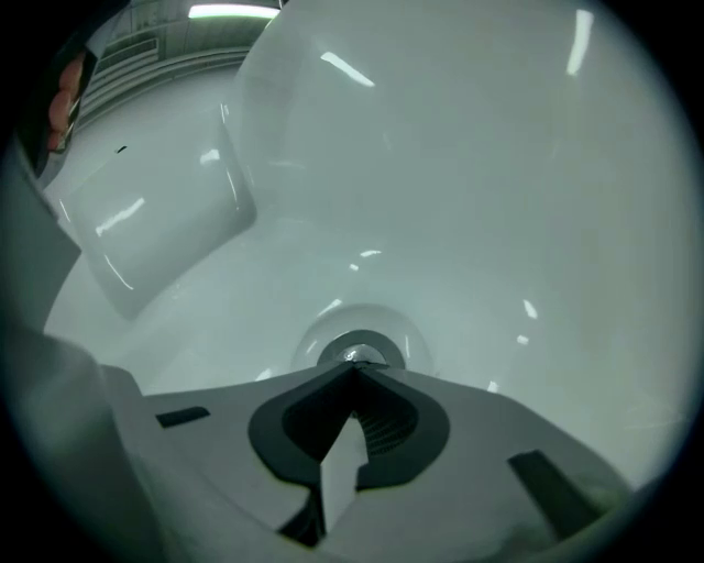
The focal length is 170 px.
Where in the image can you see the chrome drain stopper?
[354, 352]

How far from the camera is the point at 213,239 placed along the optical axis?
0.411 m

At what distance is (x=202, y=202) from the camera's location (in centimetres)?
38.3

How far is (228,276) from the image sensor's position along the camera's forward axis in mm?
421

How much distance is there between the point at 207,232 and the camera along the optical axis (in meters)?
0.402

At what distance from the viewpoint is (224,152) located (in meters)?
0.377
